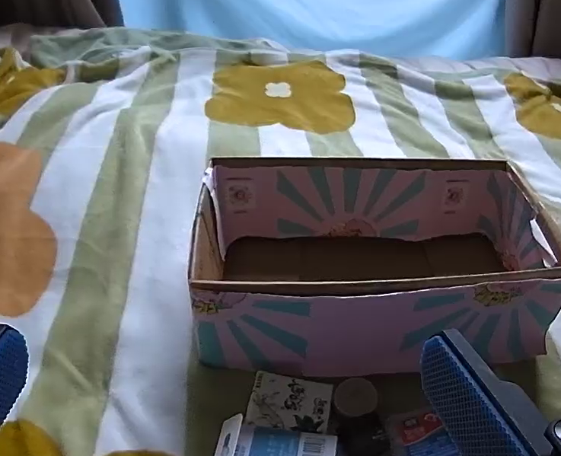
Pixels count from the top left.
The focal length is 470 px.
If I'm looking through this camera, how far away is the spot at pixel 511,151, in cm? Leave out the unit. 68.3
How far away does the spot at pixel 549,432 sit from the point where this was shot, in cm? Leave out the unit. 7.1
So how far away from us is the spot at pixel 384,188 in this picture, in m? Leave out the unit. 0.457
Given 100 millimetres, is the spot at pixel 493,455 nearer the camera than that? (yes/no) Yes.
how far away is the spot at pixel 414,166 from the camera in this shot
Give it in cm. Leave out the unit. 44.7
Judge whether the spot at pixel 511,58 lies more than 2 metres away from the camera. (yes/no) No.
